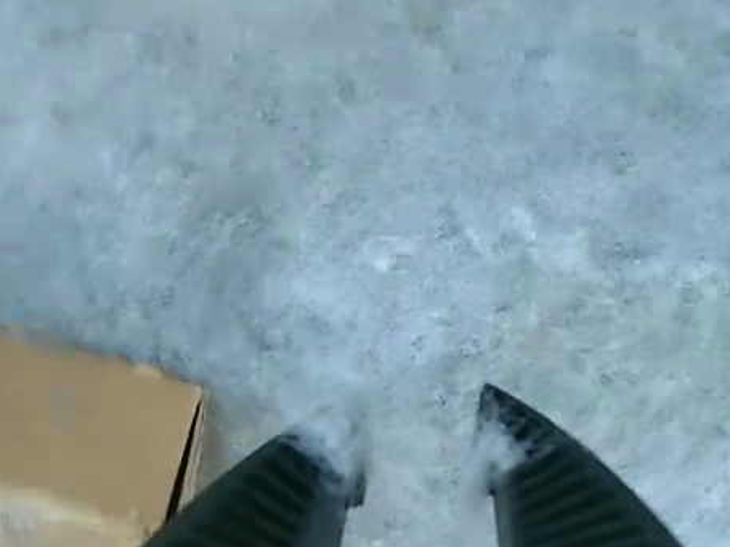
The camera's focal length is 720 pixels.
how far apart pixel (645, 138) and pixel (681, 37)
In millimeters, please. 18
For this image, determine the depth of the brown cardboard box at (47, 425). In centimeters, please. 13
